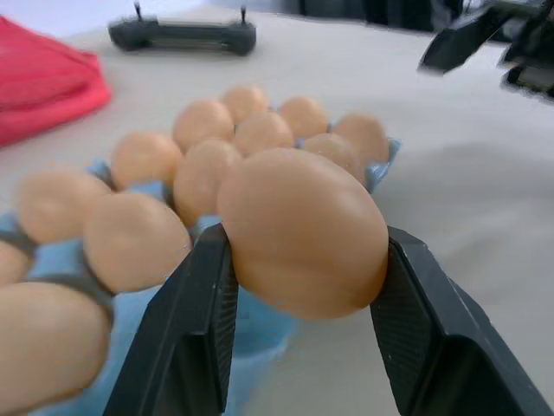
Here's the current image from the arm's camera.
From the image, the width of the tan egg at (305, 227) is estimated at 1.5 in.
